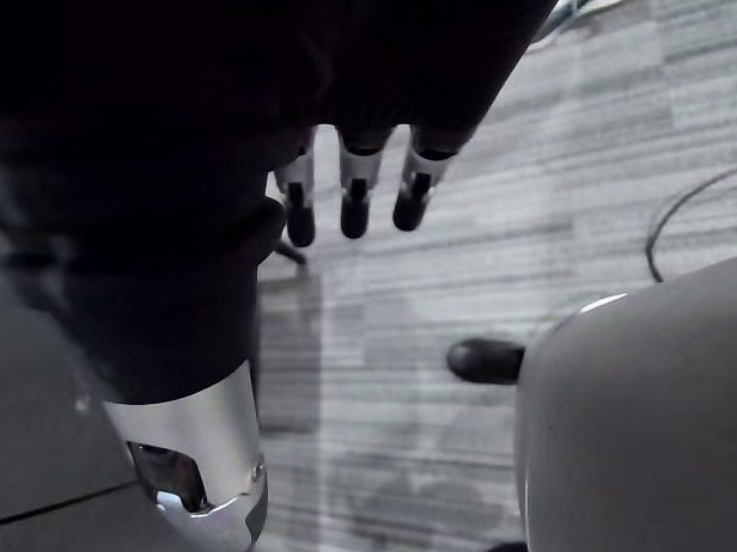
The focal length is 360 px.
Q: Which is nearest the camera out of point (724,75) and point (226,355)?
(a) point (724,75)
(b) point (226,355)
A: b
Q: How far away from the viewer does point (223,338) sit?
(a) 12 centimetres
(b) 4 centimetres
(c) 22 centimetres
(d) 7 centimetres
A: d
Q: What's the spatial distance between point (678,84) and point (521,286)?
(a) 19 centimetres
(b) 36 centimetres
(c) 10 centimetres
A: b
Q: Which has more distance from the camera: point (260,140) or point (678,84)?
(a) point (678,84)
(b) point (260,140)
A: a
